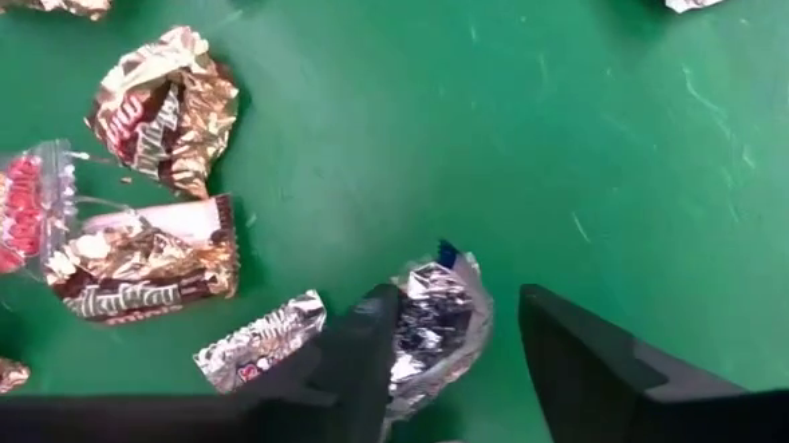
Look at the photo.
Q1. Euclidean distance, fingertips → the silvery candy at pixel x=437, y=315?
A1. Approximately 1.0cm

